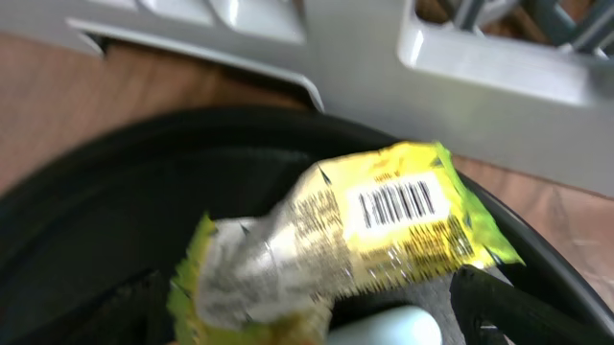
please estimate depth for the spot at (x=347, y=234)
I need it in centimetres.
11.1 centimeters.
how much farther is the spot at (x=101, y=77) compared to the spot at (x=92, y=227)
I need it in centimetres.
3.6 centimeters.
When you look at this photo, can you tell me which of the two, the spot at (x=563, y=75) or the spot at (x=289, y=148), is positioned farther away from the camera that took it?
The spot at (x=289, y=148).
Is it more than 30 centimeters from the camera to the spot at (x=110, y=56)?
No.
